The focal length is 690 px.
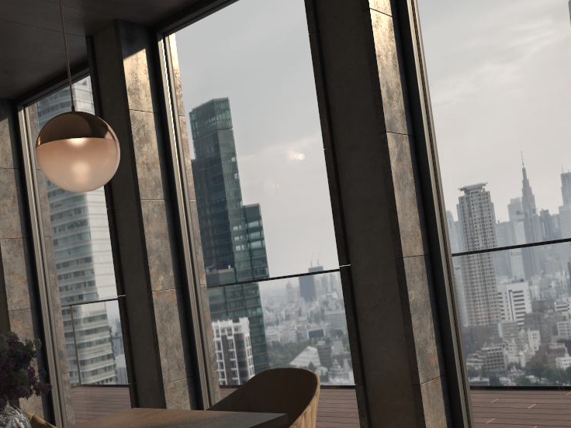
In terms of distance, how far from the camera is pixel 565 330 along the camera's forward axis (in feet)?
9.85

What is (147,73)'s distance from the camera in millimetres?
4723

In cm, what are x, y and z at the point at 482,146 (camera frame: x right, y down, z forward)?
(94, -32, 326)

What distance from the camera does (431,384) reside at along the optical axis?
323cm

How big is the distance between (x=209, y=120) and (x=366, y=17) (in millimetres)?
1496

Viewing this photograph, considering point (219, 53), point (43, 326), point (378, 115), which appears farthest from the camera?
point (43, 326)

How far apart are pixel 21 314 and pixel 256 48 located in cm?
315

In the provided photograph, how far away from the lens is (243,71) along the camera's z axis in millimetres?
4292

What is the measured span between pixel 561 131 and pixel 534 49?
15.6 inches

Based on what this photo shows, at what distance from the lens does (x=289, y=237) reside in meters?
4.06

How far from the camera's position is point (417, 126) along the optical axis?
11.3ft

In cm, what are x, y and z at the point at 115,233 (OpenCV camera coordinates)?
(-116, 14, 471)

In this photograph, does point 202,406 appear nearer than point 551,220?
No

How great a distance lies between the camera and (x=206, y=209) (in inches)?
178

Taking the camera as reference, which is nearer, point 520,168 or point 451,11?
point 520,168

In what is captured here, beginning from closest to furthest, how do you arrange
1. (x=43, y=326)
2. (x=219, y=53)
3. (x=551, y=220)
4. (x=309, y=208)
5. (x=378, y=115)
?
(x=551, y=220)
(x=378, y=115)
(x=309, y=208)
(x=219, y=53)
(x=43, y=326)

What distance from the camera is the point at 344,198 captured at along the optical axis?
3463 millimetres

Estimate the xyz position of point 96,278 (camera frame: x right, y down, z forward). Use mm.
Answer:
(-1472, 508, 5373)

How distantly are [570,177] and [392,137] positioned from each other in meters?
0.83

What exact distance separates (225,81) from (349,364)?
75.8 inches

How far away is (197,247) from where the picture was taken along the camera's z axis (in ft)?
15.1

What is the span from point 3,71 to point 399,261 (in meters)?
3.66
